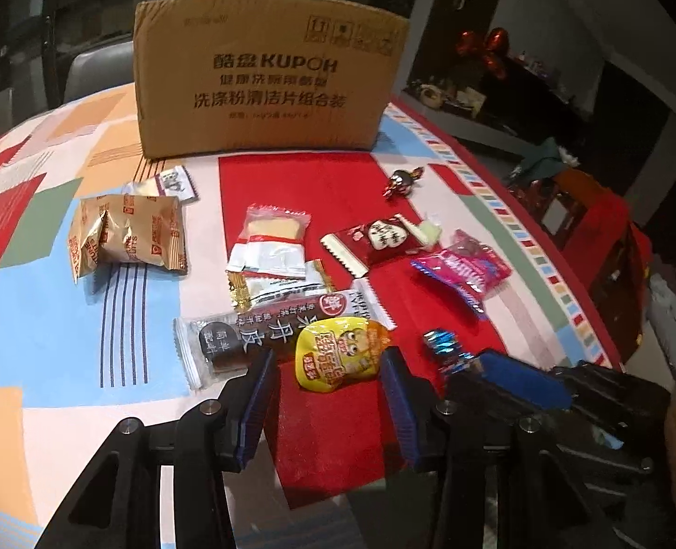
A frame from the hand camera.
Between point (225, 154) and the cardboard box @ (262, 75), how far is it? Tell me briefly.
Close to 8.4 cm.
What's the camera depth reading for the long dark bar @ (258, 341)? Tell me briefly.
Roughly 12.2 cm.
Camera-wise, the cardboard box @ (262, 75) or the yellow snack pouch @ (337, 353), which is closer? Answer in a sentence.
It looks like the yellow snack pouch is nearer.
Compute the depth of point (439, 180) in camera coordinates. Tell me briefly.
Maybe 29.3 cm.
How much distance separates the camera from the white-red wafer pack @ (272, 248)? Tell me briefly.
16.0 cm, roughly.
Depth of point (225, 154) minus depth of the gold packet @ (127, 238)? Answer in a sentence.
That's about 11.4 cm.
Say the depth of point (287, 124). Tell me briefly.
Depth: 23.5 cm.
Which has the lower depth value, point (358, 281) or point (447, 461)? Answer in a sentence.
That's point (447, 461).
